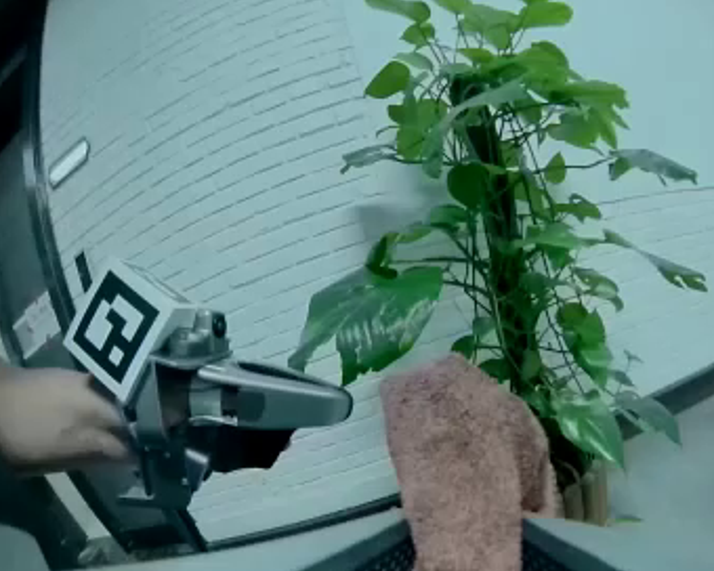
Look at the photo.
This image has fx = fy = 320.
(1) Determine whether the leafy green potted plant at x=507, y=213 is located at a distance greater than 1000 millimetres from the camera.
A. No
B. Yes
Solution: A
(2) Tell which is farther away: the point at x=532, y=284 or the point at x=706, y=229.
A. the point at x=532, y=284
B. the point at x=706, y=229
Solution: B
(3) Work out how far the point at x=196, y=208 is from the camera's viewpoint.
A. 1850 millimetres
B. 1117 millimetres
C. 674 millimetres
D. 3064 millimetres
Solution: B
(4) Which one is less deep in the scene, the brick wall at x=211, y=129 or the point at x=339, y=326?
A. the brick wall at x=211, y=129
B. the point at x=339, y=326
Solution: B
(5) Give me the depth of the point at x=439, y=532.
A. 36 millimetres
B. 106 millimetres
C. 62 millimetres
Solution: C
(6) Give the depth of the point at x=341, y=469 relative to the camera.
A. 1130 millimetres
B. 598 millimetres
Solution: A
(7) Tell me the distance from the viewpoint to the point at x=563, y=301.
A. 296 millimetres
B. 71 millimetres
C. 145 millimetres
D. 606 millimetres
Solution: D
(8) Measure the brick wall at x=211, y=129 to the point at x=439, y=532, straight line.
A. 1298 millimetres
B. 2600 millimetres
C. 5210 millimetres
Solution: A
